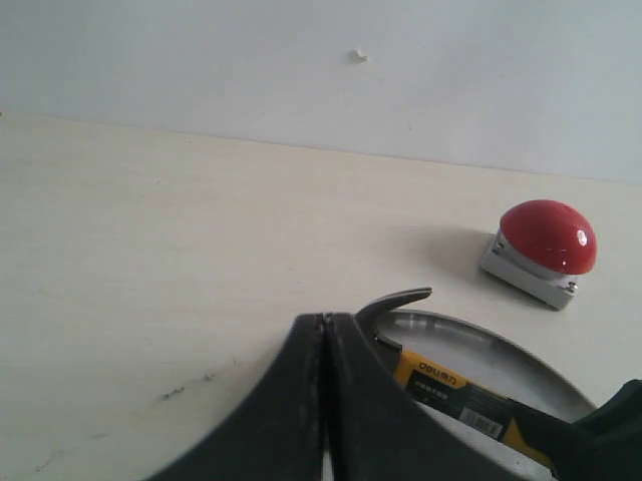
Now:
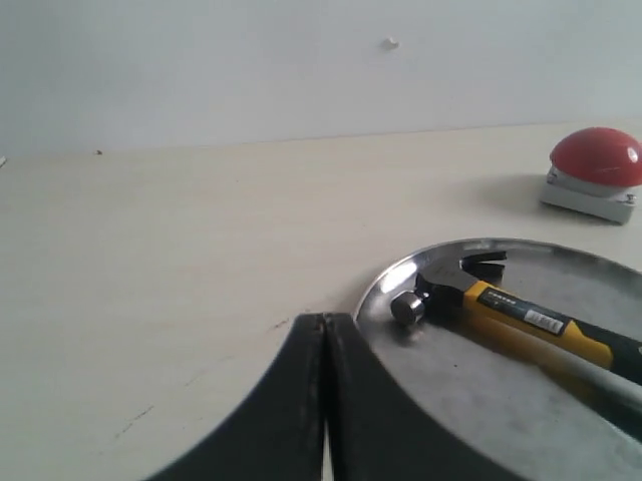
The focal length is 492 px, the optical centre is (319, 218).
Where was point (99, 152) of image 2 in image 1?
[1, 113]
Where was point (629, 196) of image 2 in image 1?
[570, 284]
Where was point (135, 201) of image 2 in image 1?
[29, 189]
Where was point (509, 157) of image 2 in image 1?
[457, 205]
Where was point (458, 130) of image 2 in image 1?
[411, 161]
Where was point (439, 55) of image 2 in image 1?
[407, 81]
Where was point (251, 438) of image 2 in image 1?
on the gripper
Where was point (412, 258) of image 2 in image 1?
hidden
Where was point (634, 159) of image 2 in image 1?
[583, 243]
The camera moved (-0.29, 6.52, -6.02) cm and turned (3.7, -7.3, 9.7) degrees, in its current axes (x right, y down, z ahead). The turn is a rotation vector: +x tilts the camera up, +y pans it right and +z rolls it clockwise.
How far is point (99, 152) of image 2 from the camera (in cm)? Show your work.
In image 1: (1, 113)
Lens distortion: small
With the camera's turn undone = (1, 113) rotated by (-3.7, 7.3, -9.7) degrees = (76, 197)
Parallax in y = 197 - 152 = 45 px
Pixels from centre = 197 - 218 = -21 px
Depth = (focal length × move down - pixels from centre × move ahead) / parallax = (492 × 6.52 - (-21) × (-6.02)) / 45 = (3207.84 - 126.42) / 45 = 3081.42 / 45 = 68.5 cm
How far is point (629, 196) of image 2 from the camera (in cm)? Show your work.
In image 1: (570, 284)
Lens distortion: small
With the camera's turn undone = (570, 284) rotated by (-3.7, 7.3, -9.7) degrees = (669, 270)
Parallax in y = 270 - 196 = 74 px
Pixels from centre = 270 - 218 = 52 px
Depth = (focal length × move down - pixels from centre × move ahead) / parallax = (492 × 6.52 - 52 × (-6.02)) / 74 = (3207.84 - (-313.04)) / 74 = 3520.88 / 74 = 47.6 cm
